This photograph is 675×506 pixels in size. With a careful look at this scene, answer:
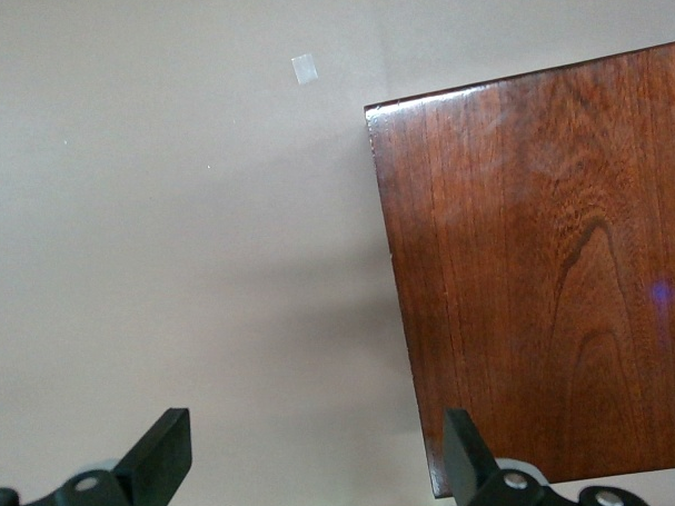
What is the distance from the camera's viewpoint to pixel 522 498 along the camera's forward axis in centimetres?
9.5

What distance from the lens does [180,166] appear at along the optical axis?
0.54 m

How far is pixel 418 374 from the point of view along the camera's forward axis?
354mm

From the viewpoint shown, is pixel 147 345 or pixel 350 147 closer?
pixel 350 147

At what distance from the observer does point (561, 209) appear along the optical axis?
12.55 inches

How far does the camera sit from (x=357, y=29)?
0.49 metres

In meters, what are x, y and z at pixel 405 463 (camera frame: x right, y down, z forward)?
(0.098, 0.301, 0.611)

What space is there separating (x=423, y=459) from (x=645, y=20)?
2.000 feet

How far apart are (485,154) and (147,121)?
412 mm

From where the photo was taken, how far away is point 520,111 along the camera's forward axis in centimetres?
30.5

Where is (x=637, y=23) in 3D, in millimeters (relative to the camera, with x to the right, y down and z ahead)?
(332, -254, 469)

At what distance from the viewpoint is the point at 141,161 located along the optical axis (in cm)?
54.0

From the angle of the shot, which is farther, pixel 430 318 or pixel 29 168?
pixel 29 168

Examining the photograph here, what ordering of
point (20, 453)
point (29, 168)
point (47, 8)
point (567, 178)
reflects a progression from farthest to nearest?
point (20, 453), point (29, 168), point (47, 8), point (567, 178)

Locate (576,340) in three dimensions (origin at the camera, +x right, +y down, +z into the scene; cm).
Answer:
(19.3, 7.1, 34.1)

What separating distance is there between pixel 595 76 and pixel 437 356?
237 mm

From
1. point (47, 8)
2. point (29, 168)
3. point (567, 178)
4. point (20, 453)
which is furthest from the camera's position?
point (20, 453)

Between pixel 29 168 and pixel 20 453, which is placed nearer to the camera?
pixel 29 168

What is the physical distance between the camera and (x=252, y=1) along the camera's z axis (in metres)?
0.49

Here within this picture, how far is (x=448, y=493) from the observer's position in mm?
374

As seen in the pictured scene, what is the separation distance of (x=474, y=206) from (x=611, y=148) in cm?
10.5

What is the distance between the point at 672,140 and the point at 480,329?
0.19 meters

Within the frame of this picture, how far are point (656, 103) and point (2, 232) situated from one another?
726 millimetres
